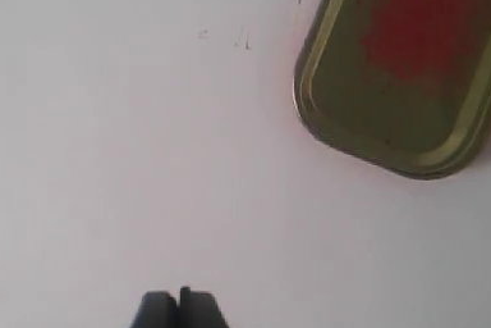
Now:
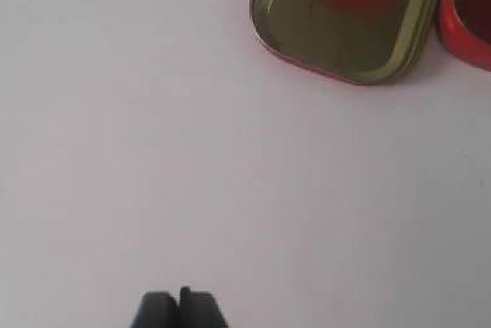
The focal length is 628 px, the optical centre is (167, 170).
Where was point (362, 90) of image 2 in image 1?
[412, 171]
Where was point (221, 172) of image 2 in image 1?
[253, 268]
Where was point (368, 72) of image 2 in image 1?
[423, 154]
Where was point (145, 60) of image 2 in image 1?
[168, 138]
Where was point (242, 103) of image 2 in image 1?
[278, 187]
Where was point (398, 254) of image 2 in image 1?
out of view
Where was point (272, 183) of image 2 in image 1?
[308, 280]
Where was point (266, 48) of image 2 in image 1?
[306, 125]
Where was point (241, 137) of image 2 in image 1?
[275, 228]
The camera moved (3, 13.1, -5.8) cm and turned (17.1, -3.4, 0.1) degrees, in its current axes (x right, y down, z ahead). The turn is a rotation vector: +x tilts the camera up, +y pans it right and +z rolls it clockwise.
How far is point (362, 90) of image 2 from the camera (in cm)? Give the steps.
Same point in image 1: (412, 171)
Lens distortion: small
Without the rotation = (412, 171) rotated by (-17.1, 3.4, -0.1) degrees = (469, 366)
Parallax in y = 366 − 90 = 276 px
Pixels from centre = 366 − 170 = 196 px
Depth = (focal length × move down − pixels from centre × move ahead) ÷ parallax = (628 × 13.1 − 196 × (-5.8)) ÷ 276 = (8226.8 − (-1136.8)) ÷ 276 = 9363.6 ÷ 276 = 33.9 cm
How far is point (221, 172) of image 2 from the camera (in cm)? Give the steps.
Same point in image 1: (253, 268)
Lens distortion: small
Without the rotation = (253, 268) rotated by (-17.1, 3.4, -0.1) degrees = (303, 478)
Parallax in y = 478 − 172 = 306 px
Pixels from centre = 478 − 170 = 308 px
Depth = (focal length × move down − pixels from centre × move ahead) ÷ parallax = (628 × 13.1 − 308 × (-5.8)) ÷ 306 = (8226.8 − (-1786.4)) ÷ 306 = 10013.2 ÷ 306 = 32.7 cm
